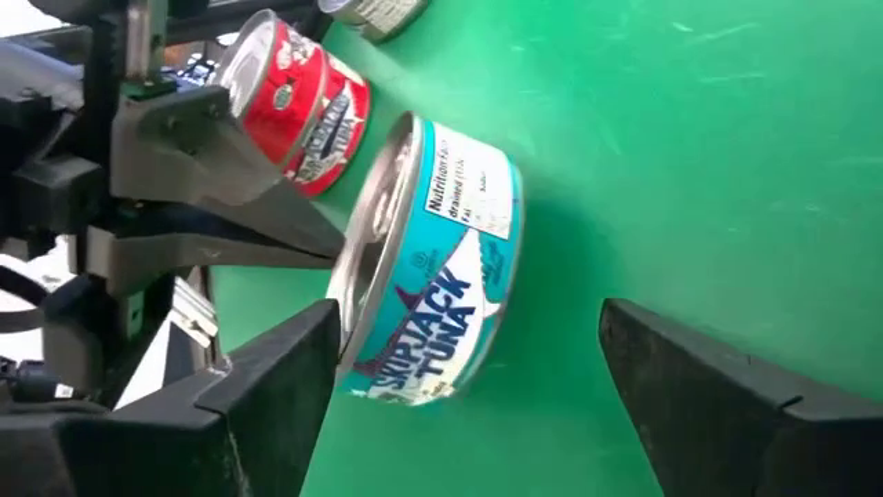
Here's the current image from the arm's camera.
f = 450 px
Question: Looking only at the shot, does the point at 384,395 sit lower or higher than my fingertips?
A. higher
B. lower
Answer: B. lower

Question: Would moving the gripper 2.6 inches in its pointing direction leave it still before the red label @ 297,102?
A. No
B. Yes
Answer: B. Yes

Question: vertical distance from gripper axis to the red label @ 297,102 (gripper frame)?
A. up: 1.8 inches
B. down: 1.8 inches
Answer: A. up: 1.8 inches

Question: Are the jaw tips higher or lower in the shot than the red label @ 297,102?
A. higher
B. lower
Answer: B. lower

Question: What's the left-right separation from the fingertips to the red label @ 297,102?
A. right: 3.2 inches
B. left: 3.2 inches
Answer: B. left: 3.2 inches

